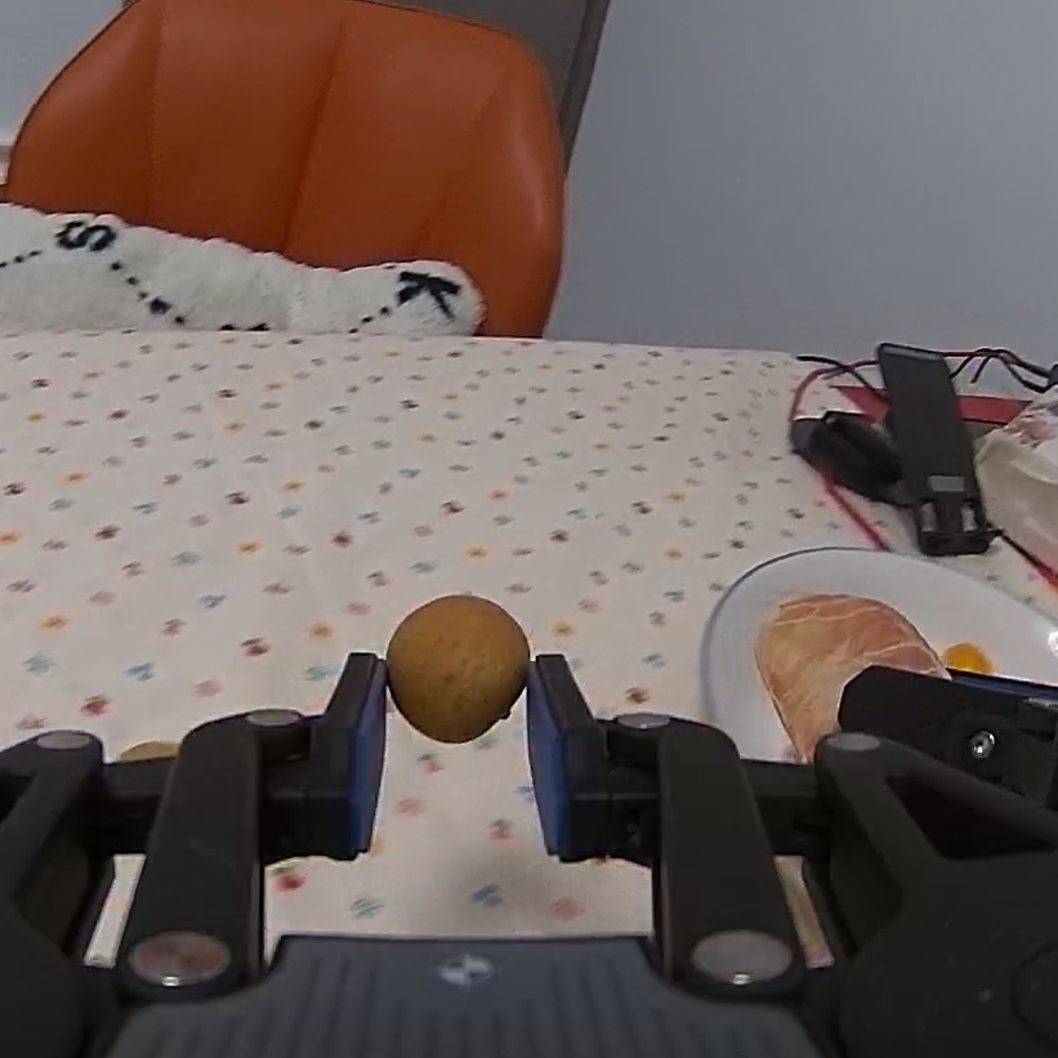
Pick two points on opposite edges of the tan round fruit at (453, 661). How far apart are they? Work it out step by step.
Real span ≈ 2.3 cm
Edge pixels: (414, 612), (499, 719)
Span in pixels = √((499 − 414)² + (719 − 612)²) = 137 px
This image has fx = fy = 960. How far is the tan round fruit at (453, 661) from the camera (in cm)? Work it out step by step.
Distance from the camera = focal length × real span ÷ span in pixels = 960 × 2.3 ÷ 137 = 16.1 cm
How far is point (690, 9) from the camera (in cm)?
146.9
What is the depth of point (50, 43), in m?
1.394
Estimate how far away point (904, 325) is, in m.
1.113
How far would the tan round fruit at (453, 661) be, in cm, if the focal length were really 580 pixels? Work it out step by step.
Distance from the camera = focal length × real span ÷ span in pixels = 580 × 2.3 ÷ 137 = 9.7 cm
